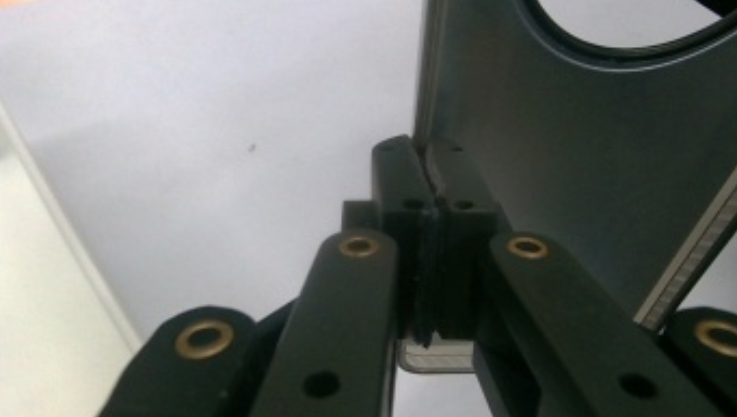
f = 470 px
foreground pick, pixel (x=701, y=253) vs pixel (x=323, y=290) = pixel (x=323, y=290)
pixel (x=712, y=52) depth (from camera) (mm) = 105
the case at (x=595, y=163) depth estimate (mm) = 132
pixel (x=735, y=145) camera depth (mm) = 115
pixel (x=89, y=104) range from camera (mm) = 277
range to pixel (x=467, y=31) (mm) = 107
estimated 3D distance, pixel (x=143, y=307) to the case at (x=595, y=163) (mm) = 198
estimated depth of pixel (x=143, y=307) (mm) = 219
